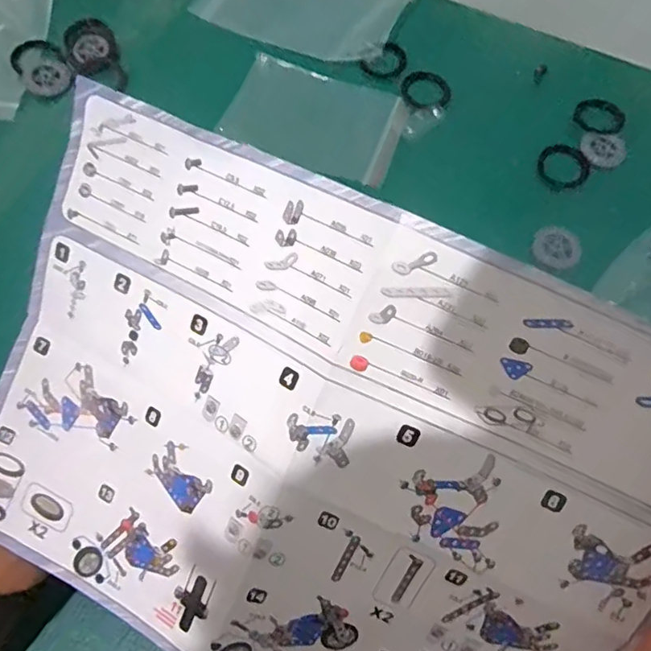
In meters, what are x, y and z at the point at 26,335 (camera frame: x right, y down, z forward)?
(-0.109, 0.004, 0.199)

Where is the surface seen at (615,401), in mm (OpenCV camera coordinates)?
(80, 21, 144)

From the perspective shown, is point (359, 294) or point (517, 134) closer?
point (359, 294)

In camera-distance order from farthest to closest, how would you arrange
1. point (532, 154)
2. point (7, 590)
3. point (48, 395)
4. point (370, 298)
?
1. point (532, 154)
2. point (7, 590)
3. point (48, 395)
4. point (370, 298)

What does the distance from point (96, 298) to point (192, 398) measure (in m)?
0.05

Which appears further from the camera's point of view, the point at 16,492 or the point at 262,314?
the point at 16,492

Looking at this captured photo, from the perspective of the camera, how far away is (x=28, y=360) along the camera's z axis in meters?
0.20

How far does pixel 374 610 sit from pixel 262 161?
0.477 ft

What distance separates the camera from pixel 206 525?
17.4 cm

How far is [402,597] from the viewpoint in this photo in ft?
0.54

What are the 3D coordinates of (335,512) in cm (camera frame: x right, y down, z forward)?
(0.3, 5.7, 16.0)

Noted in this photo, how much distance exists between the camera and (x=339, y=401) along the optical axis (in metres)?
0.15

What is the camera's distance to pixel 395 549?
160mm

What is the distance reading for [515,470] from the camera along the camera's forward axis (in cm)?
15.1

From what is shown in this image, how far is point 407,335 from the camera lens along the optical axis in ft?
0.49

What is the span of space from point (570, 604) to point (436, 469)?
5.7cm

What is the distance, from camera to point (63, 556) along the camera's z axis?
7.71 inches

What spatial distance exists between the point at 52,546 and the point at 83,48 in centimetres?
39.6

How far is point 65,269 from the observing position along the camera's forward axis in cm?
18.9

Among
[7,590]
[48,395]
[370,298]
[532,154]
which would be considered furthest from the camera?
[532,154]

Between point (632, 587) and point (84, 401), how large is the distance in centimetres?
18.7

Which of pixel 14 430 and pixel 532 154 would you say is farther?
pixel 532 154

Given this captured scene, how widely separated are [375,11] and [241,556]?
1.444 feet
